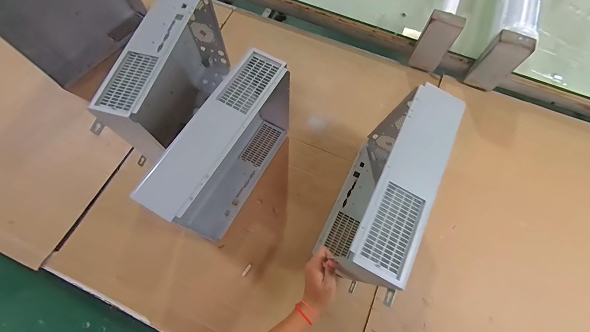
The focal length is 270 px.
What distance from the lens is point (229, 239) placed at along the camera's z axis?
2.575 ft

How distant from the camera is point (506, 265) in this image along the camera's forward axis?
0.73m

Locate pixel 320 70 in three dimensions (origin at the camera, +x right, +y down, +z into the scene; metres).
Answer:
(0.085, -0.316, 0.906)

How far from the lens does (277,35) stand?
3.395ft

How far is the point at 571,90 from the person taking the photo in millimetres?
911

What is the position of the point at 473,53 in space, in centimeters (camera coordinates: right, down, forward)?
(61.3, -38.9, 94.6)

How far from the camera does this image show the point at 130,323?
1.39 m

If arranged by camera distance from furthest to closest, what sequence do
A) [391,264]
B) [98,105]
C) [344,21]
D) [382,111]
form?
[344,21] → [382,111] → [98,105] → [391,264]

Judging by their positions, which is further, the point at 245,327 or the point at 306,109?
the point at 306,109

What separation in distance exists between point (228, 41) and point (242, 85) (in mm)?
643

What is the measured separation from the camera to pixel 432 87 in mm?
596

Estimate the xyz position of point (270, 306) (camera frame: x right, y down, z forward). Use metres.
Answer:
(-0.065, 0.373, 0.730)

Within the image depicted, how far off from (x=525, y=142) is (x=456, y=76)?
0.33m

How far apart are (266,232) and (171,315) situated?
12.47 inches

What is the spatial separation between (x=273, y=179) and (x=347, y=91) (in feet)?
1.26

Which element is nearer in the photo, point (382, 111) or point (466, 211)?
point (466, 211)

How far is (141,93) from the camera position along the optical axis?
588 mm

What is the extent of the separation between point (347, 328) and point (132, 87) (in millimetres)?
778

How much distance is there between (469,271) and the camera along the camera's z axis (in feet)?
2.47

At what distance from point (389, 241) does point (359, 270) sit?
0.338ft

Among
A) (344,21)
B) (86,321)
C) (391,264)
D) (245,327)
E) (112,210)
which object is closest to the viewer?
(391,264)

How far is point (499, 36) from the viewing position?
0.80 metres

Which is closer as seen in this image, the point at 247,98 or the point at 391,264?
the point at 391,264
